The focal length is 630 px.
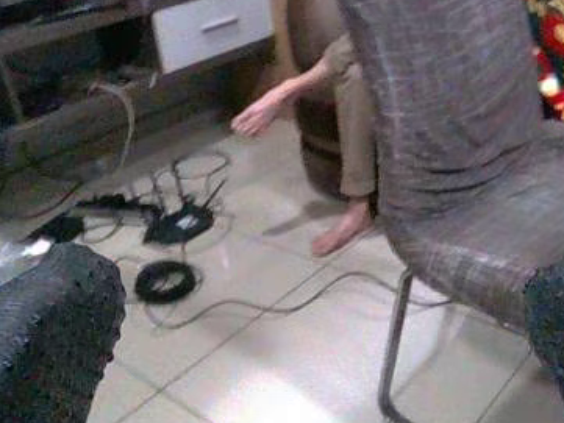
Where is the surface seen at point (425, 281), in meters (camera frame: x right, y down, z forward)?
(0.201, 0.099, 0.873)

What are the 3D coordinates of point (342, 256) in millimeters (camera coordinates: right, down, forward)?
(150, 112, 1523)

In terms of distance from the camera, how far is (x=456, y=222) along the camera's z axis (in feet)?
2.91

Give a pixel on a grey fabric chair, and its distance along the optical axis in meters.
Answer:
[491,88], 0.954 meters

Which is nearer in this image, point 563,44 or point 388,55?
point 388,55

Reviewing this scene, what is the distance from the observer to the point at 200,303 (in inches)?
57.00

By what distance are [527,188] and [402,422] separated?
1.465 ft

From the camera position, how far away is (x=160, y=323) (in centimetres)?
140.9

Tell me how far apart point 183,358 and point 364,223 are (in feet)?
1.86

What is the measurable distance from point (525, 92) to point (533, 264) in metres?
0.35

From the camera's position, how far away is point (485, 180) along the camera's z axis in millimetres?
956

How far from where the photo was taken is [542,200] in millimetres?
899

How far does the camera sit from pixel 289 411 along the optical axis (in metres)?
1.13

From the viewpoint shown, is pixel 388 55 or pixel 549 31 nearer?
pixel 388 55

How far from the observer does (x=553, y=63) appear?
43.48 inches

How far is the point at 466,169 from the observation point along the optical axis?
0.93m

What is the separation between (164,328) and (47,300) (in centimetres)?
135.4
